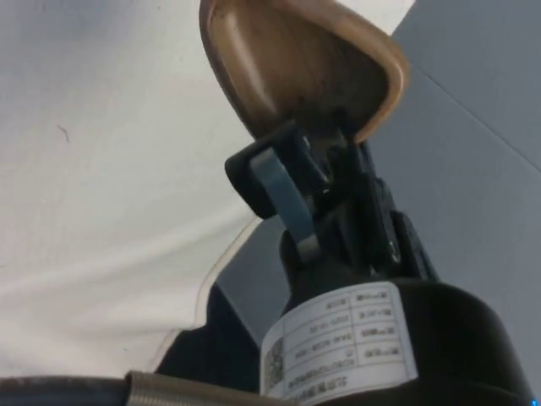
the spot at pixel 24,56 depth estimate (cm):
28.8
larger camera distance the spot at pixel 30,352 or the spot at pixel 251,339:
spot at pixel 251,339
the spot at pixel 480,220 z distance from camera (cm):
107.3
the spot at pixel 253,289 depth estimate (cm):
148.3
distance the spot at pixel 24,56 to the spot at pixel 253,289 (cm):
123.8
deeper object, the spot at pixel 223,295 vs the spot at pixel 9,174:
spot at pixel 223,295
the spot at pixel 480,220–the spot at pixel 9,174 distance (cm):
95.0
